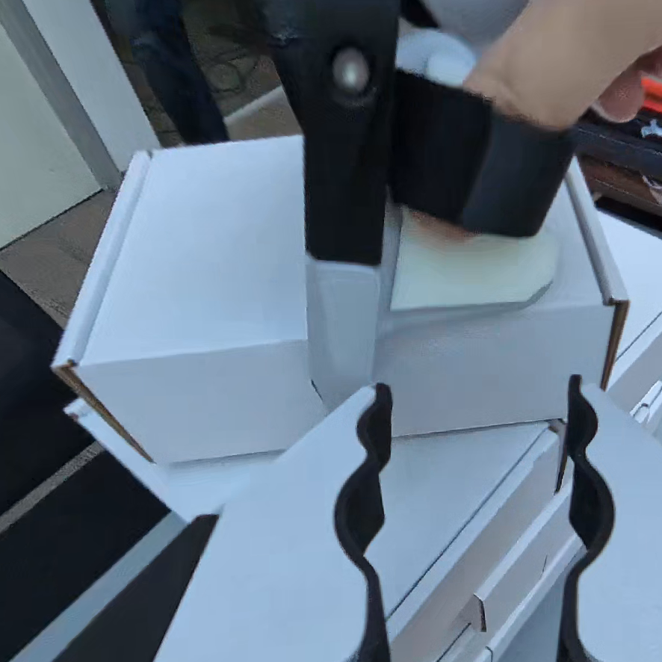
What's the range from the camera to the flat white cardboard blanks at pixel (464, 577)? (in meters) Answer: 0.186 meters
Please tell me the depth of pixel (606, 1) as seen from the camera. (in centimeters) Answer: 10.0 centimeters
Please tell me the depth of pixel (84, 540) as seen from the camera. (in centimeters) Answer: 76.1 centimeters
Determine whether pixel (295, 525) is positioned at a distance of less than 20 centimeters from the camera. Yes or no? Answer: yes
